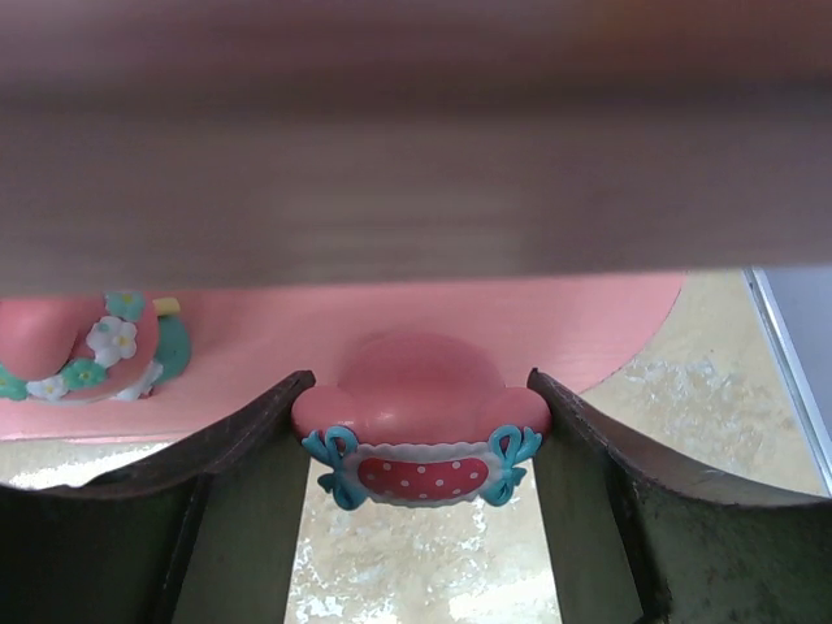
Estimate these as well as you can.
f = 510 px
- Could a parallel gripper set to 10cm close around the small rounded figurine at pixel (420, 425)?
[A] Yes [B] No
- [A] Yes
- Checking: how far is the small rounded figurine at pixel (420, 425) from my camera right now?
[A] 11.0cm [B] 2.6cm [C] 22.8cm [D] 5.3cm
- [A] 11.0cm
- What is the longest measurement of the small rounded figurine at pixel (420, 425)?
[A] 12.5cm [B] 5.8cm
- [B] 5.8cm
